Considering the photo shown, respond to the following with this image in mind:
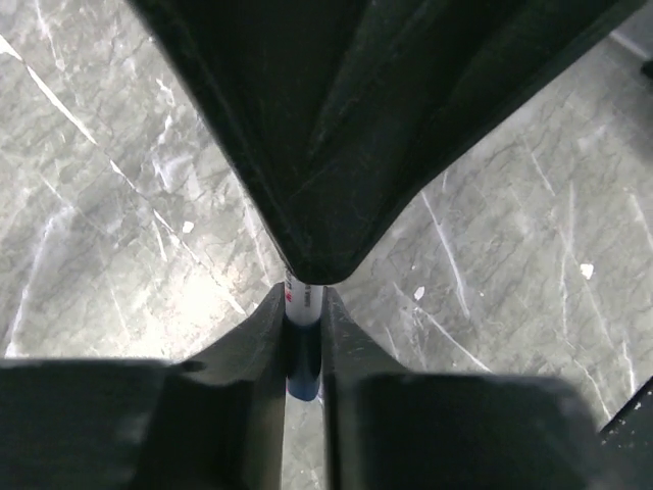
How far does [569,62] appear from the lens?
0.056 meters

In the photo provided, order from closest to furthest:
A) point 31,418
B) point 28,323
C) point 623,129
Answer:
point 31,418 < point 28,323 < point 623,129

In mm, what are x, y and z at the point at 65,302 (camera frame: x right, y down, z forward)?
(-149, 32, 228)

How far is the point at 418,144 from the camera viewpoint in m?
0.069

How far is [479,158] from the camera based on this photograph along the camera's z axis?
0.815ft

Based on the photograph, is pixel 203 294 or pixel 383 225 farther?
pixel 203 294

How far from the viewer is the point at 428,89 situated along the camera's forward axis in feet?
0.199

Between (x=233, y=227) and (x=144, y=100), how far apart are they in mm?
95

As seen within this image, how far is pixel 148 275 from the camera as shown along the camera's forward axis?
0.760ft

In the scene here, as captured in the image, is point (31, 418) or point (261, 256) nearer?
point (31, 418)

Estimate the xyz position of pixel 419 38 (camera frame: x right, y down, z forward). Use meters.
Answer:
(0.013, -0.028, 0.053)

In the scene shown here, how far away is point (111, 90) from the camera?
241 millimetres

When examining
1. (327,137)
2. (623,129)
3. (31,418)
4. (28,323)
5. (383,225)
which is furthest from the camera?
(623,129)

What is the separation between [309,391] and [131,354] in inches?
5.58

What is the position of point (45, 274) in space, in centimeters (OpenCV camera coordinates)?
(-16.2, 1.5, 22.9)

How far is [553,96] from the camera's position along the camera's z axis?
0.255 metres

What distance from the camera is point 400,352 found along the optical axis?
234 millimetres

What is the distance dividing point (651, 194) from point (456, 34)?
0.274 m

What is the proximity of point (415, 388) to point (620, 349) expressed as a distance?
10.77 inches

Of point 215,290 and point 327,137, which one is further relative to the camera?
point 215,290

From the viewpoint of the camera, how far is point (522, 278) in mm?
242

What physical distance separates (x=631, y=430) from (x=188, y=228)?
28.9 centimetres
